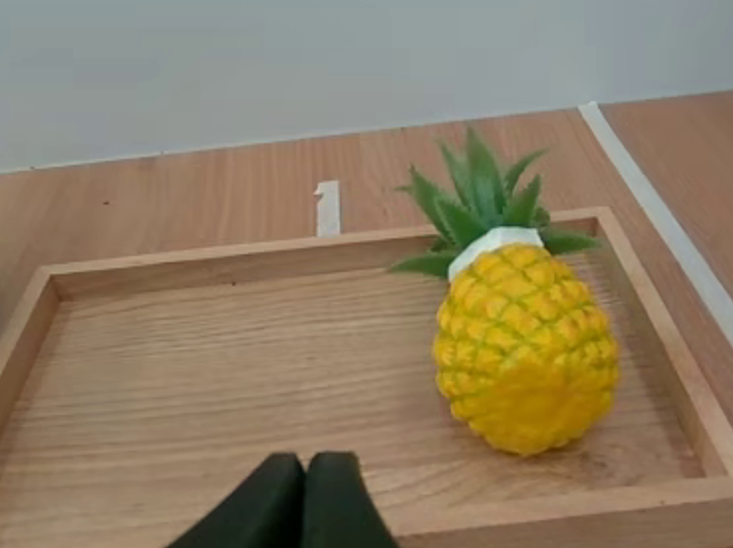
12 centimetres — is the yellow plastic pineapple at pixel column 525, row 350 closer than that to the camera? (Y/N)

N

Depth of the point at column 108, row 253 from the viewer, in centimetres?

Maybe 40.2 centimetres.

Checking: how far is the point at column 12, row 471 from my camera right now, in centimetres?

27.7 centimetres from the camera.

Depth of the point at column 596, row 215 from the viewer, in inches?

Looks like 13.4 inches.

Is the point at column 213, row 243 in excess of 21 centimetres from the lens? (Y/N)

Y

